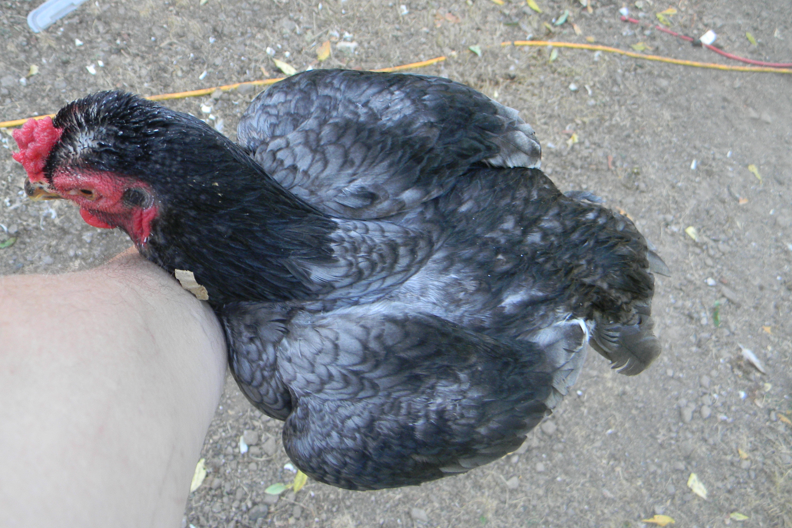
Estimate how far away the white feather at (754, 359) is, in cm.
126.7
